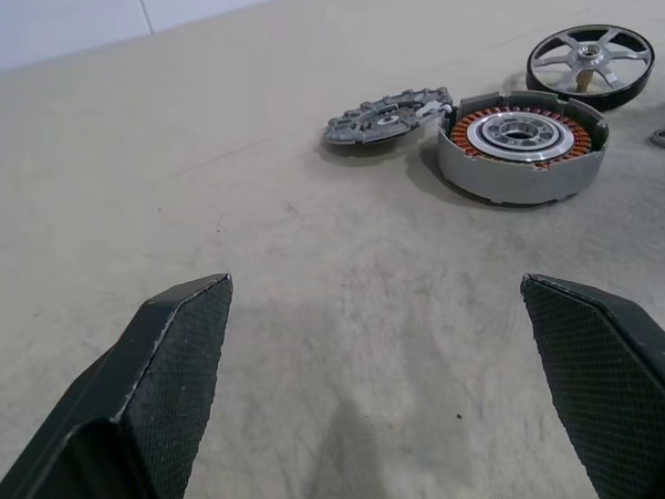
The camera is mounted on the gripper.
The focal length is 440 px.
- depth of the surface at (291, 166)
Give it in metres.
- I'd say 0.281 metres.
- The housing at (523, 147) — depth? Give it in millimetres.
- Its depth is about 223 millimetres.
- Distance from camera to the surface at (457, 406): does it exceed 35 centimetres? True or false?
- False.
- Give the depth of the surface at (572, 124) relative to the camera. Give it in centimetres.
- The surface at (572, 124) sits about 23.8 centimetres away.
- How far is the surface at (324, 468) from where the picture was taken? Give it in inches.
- About 5.6 inches from the camera.
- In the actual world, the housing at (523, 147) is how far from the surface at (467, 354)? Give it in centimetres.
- roughly 11.9 centimetres
